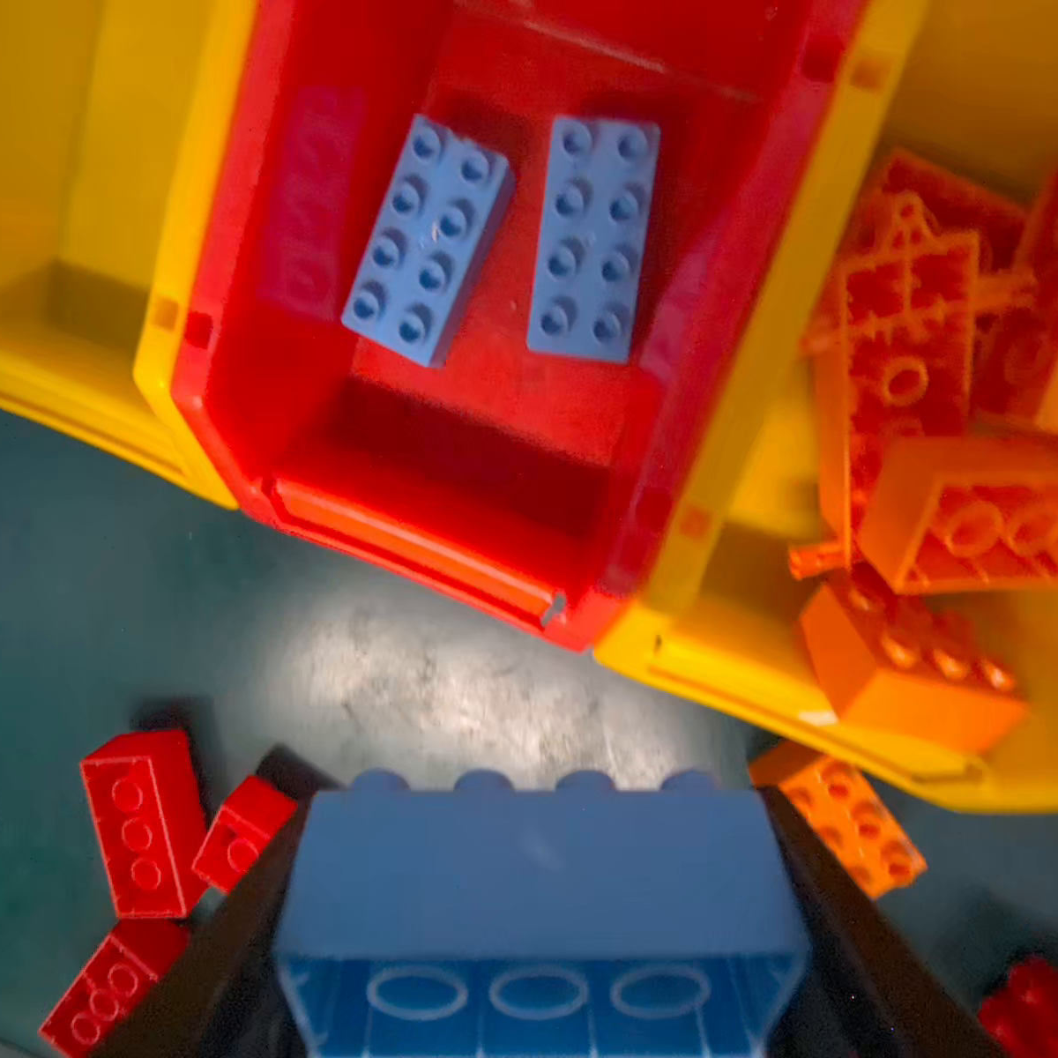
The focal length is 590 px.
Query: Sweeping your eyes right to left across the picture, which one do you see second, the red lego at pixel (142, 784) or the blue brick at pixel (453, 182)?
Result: The red lego
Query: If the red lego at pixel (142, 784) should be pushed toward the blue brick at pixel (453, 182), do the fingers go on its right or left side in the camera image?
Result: Left
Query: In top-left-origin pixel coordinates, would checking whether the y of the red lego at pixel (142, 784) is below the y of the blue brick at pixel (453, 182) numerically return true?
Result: No
